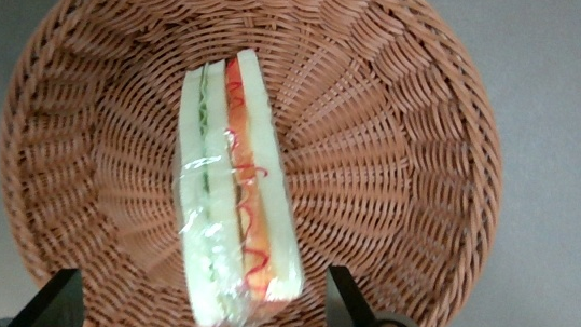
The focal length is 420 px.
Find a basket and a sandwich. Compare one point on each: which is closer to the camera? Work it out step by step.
Basket: pixel (396, 140), depth ≈ 26.3 cm
Sandwich: pixel (230, 193), depth ≈ 19.8 cm
Depths: 19.8 < 26.3
Closer to the camera: sandwich
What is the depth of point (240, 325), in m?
0.176
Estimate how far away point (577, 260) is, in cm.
27.8
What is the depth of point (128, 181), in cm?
28.5
